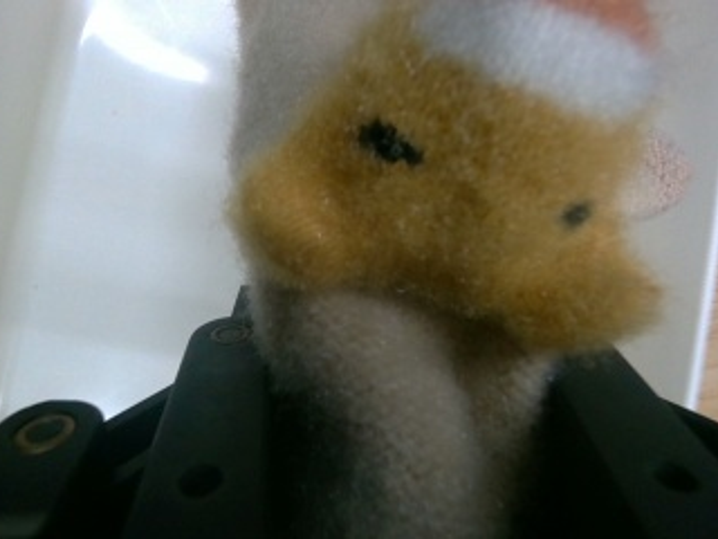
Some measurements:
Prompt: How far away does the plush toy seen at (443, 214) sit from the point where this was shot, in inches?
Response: 2.6

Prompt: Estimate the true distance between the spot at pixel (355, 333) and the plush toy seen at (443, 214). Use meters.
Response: 0.020

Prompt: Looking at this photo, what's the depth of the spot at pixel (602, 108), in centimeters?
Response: 6.4

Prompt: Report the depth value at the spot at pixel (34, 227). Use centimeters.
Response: 14.9

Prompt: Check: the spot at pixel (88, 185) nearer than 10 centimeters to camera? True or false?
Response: false

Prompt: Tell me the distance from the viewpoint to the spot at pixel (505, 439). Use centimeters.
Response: 6.9

